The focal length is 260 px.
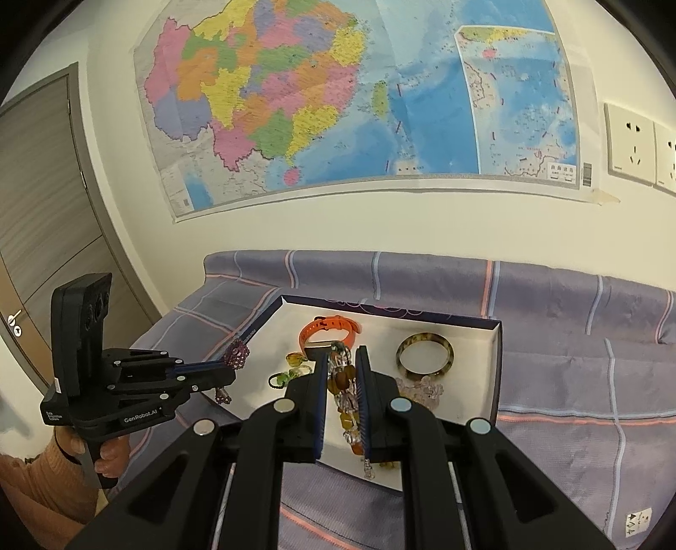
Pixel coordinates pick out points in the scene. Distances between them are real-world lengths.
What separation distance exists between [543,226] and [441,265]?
0.500 ft

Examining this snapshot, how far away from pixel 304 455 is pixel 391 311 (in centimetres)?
24.4

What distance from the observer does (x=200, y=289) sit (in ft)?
1.74

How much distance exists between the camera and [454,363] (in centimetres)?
24.4

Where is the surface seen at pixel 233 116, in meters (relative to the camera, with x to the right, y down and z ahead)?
(-0.187, -0.310, 0.349)

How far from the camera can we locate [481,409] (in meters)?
0.19

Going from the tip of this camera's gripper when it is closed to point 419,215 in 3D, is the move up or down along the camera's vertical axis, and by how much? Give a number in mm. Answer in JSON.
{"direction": "up", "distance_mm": 139}

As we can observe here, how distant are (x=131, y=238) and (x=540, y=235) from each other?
5.261 feet

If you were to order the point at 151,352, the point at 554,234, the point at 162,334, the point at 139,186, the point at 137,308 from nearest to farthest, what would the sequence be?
the point at 151,352 < the point at 554,234 < the point at 162,334 < the point at 139,186 < the point at 137,308

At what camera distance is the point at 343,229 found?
39.7 cm

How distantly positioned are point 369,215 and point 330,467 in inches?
12.56

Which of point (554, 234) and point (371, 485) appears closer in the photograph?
point (371, 485)

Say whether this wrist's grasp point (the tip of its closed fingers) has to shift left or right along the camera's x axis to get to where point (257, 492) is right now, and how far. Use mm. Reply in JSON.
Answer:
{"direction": "left", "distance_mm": 19}

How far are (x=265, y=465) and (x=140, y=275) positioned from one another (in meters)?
1.54

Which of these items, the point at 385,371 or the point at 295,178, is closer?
the point at 385,371

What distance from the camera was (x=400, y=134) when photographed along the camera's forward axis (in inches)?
10.49

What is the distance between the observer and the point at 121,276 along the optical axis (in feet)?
3.39

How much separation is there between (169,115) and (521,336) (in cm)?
79.4

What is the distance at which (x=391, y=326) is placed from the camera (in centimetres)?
30.3

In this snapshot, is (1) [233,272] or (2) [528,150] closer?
(2) [528,150]

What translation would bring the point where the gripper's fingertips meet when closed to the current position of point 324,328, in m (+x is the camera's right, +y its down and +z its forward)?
(-0.021, 0.010, 0.207)

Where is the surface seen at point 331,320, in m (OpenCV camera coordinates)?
(-0.011, 0.035, 0.326)

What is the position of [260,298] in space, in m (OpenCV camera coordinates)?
(-0.134, 0.009, 0.427)

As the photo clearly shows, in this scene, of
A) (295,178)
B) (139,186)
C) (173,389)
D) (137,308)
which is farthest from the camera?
(137,308)

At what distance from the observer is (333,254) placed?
1.380 ft

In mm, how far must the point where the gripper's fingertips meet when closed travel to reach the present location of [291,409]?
58

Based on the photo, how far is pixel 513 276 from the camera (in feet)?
0.91
